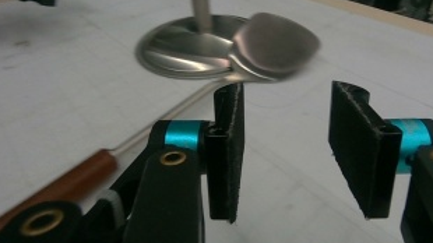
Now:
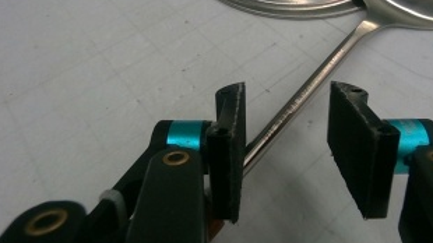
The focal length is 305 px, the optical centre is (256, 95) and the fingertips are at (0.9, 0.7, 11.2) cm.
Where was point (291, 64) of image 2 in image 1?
[184, 103]
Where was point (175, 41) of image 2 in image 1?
[116, 92]
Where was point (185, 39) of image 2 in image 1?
[122, 91]
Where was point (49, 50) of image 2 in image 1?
[35, 98]
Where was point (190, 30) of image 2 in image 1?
[127, 86]
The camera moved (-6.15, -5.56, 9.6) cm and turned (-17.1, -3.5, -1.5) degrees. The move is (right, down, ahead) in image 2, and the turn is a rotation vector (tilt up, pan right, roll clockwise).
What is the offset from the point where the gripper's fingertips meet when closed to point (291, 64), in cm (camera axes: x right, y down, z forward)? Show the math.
Same point in image 1: (184, 103)
Lens distortion: small
Corrected for the turn = (184, 103) rotated by (17.1, 3.5, 1.5) degrees = (202, 9)
Shift in x = 202 - 291 = -89 px
Pixels from centre = 202 - 256 = -54 px
Depth = (focal length * move right - pixels from centre * move ahead) / shift = (305 * (-6.15) - (-54) * 9.6) / (-89) = (-1875.75 - (-518.4)) / (-89) = -1357.35 / (-89) = 15.3 cm
Right of the camera = (x - centre x) * depth / focal length = (291 - 256) * 15.3 / 305 = 1.8 cm
Down from the camera = (y - centre y) * depth / focal length = (64 - 95) * 15.3 / 305 = -1.6 cm
From the fingertips = (right, down, depth) - fingertips = (1.8, -1.6, 15.3) - (0.9, 0.7, 11.2) = (0.9, -2.3, 4.1) cm
Between the fingers? no
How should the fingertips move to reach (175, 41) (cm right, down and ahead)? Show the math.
Same point in image 1: (116, 92)
Lens distortion: small
Corrected for the turn = (116, 92) rotated by (17.1, 3.5, 1.5) degrees = (133, -4)
Shift in y = -4 - 41 = -45 px
Pixels from centre = -4 - 95 = -99 px
Depth = (focal length * move down - pixels from centre * move ahead) / shift = (305 * (-5.56) - (-99) * 9.6) / (-45) = (-1695.8 - (-950.4)) / (-45) = -745.4 / (-45) = 16.6 cm
Right of the camera = (x - centre x) * depth / focal length = (175 - 256) * 16.6 / 305 = -4.4 cm
Down from the camera = (y - centre y) * depth / focal length = (41 - 95) * 16.6 / 305 = -2.9 cm
From the fingertips = (right, down, depth) - fingertips = (-4.4, -2.9, 16.6) - (0.9, 0.7, 11.2) = (-5.3, -3.6, 5.4) cm
Between the fingers? no
